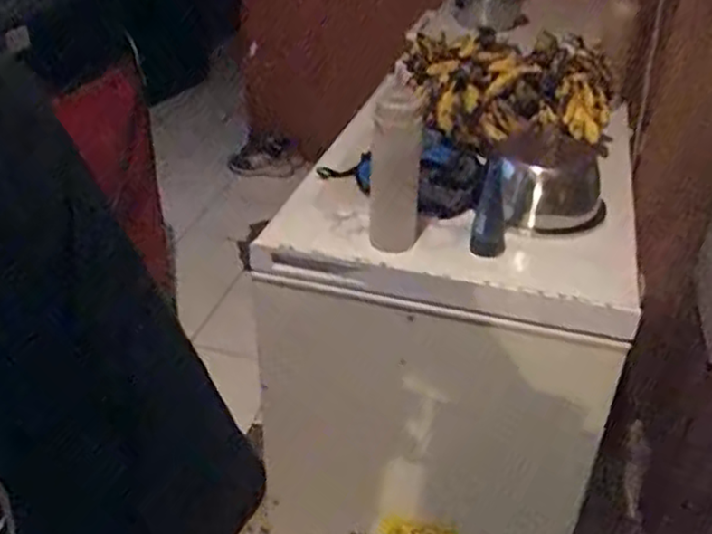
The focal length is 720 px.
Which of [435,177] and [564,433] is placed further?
[435,177]

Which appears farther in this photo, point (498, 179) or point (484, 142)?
point (484, 142)

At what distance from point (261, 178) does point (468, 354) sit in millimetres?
1734

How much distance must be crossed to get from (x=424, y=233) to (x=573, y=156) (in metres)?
0.298

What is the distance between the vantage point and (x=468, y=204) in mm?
1082

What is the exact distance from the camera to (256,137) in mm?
2604

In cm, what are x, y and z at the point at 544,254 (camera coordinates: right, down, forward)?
(26.3, -1.7, 101.0)

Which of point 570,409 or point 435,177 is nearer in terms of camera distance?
point 570,409

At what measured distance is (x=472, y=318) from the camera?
0.961 metres

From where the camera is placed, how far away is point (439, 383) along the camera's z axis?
1038 millimetres

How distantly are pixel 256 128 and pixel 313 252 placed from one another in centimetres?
161.6

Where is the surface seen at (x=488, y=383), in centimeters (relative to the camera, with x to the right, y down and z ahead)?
(18.8, 16.4, 102.0)

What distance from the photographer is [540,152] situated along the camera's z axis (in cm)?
115.8

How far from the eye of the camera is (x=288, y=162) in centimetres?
250.8

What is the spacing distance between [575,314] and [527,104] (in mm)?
399

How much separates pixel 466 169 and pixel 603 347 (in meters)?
0.335

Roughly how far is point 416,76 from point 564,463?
2.205 ft

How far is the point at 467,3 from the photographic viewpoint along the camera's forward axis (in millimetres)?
1726

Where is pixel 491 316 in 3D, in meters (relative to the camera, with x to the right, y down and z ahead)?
(0.178, 0.065, 0.948)

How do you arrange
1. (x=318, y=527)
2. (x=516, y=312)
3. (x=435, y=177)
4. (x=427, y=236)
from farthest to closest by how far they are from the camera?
(x=318, y=527) → (x=435, y=177) → (x=427, y=236) → (x=516, y=312)

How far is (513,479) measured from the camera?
109.1cm

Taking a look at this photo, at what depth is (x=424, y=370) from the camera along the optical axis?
3.396 ft

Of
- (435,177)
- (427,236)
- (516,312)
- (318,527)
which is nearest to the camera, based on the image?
(516,312)
